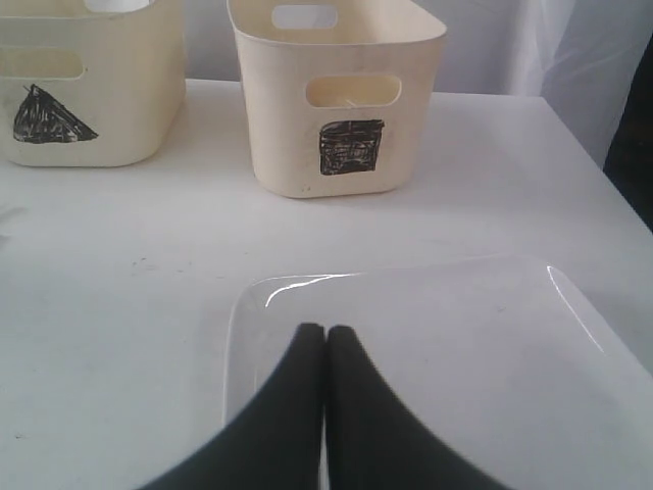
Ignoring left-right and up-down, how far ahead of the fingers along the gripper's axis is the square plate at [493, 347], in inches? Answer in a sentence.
Along the tool axis, the square plate sits beyond the tool tip by 7.2 inches.
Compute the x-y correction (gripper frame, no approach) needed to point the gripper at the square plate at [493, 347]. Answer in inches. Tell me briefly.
Go 4.5 inches right and 4.7 inches down.
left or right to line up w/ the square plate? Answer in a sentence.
With respect to the fingers, the square plate is located on the right.
